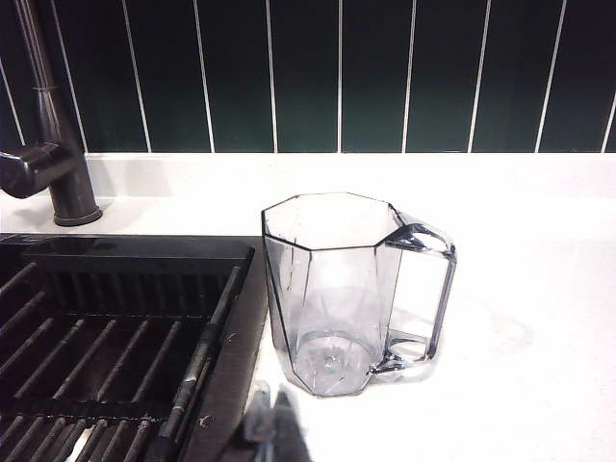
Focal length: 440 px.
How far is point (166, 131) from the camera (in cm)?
52.8
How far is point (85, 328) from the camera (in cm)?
41.6
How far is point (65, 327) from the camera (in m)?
0.412
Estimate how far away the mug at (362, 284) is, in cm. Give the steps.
Actual size ≈ 10.8 cm
Opposite edges: (354, 195), (371, 377)
Size in pixels = √((371 - 354)² + (377 - 195)²) = 183 px
Distance = focal length × actual size / size in pixels = 440 × 10.8 / 183 = 26.0 cm
